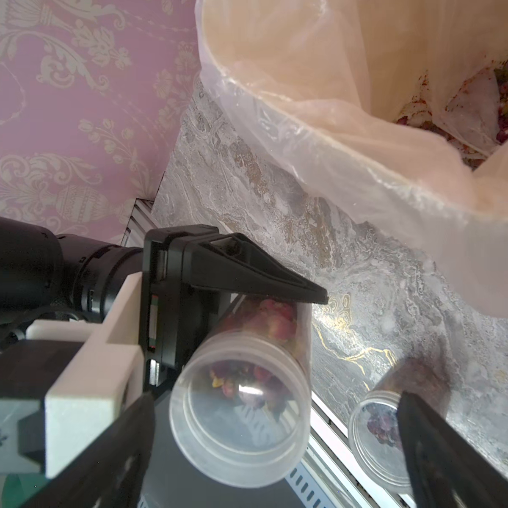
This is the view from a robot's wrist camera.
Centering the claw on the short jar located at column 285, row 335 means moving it 0.4 centimetres to the right and 0.0 centimetres up.
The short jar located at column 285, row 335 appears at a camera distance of 12.6 centimetres.
